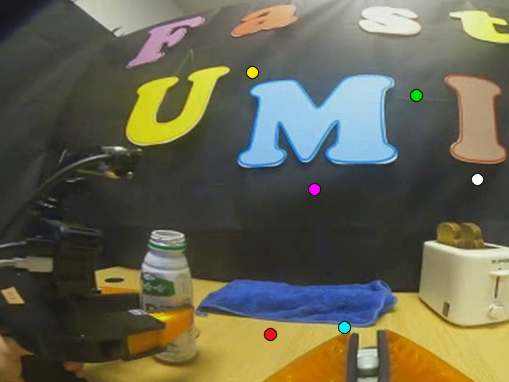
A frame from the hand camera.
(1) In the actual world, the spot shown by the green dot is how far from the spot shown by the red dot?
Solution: 63.4 cm
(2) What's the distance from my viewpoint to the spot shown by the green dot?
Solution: 54.9 cm
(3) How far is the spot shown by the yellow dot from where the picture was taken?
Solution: 69.5 cm
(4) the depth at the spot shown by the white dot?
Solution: 48.6 cm
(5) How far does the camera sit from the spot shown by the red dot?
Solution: 39.1 cm
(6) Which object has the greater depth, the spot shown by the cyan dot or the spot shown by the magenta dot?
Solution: The spot shown by the magenta dot
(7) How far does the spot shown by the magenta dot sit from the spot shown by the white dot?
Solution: 37.1 cm
